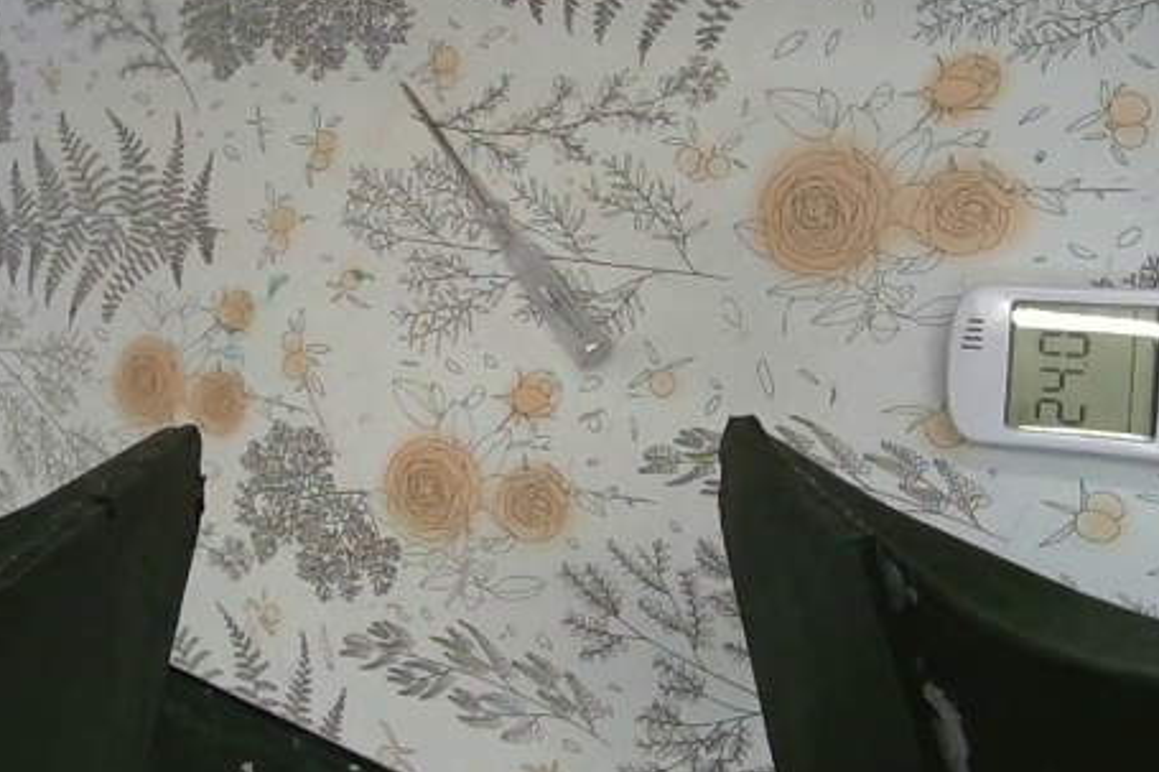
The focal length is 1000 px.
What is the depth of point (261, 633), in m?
0.41
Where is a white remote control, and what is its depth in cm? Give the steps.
Pixel: (1099, 373)
Opposite edges: (1113, 453), (1120, 288)
Size in pixels = √((1120 - 1113)² + (453 - 288)²) = 165 px
True size ≈ 4.5 cm
Distance from the camera = focal length × true size / size in pixels = 1000 × 4.5 / 165 = 27.3 cm
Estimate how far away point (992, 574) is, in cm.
9.1
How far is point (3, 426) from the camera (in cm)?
47.9
